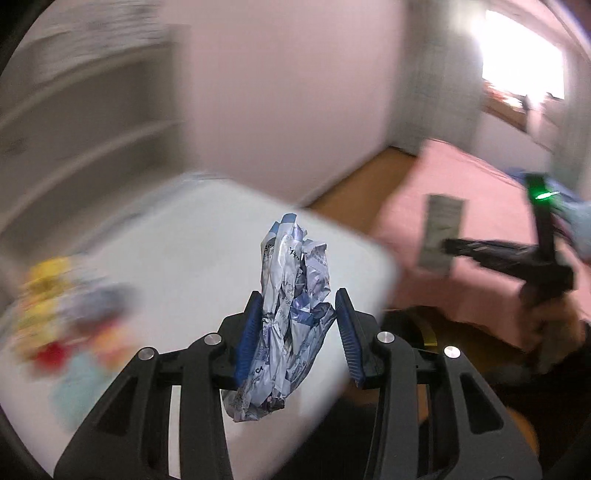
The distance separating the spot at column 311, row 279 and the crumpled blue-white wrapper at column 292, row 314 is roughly 2.2 centimetres.
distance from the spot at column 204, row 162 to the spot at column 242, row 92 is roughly 27.3 centimetres
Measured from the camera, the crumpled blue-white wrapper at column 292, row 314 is 10.7 centimetres away.
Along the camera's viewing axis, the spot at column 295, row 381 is 9.7 centimetres out.
